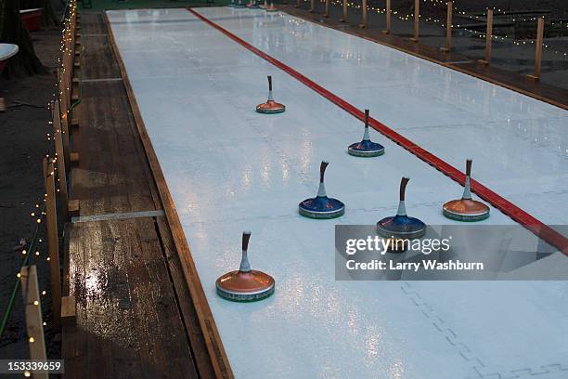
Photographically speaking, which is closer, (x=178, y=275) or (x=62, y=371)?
(x=62, y=371)

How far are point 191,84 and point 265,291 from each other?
7.56 metres

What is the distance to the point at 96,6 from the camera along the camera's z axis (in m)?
25.8

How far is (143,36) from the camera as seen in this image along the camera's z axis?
59.4 feet

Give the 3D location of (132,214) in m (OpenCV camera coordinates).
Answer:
(-1.30, 0.21, 6.57)

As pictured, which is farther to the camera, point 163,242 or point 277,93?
point 277,93

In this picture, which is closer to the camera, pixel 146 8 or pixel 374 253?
pixel 374 253

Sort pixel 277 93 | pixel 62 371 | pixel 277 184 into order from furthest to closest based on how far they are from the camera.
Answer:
pixel 277 93
pixel 277 184
pixel 62 371

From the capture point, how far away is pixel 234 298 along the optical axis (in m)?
5.05

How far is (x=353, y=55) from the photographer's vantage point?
1479 centimetres

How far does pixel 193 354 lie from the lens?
437 centimetres

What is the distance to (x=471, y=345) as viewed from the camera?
4457 mm

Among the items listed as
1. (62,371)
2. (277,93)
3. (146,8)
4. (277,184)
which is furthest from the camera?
(146,8)

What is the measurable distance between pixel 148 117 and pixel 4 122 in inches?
82.7

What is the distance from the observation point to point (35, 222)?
267 inches

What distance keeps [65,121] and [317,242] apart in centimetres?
338

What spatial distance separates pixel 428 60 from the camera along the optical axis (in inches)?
549

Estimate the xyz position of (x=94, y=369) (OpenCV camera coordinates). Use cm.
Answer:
(-104, 98, 421)

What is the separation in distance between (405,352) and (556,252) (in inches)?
74.9

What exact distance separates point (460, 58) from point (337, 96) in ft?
13.2

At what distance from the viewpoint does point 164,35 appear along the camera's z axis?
1823 cm

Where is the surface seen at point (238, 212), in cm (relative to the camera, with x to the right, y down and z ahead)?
(-39, 19, 659)

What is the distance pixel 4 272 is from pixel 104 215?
103 centimetres
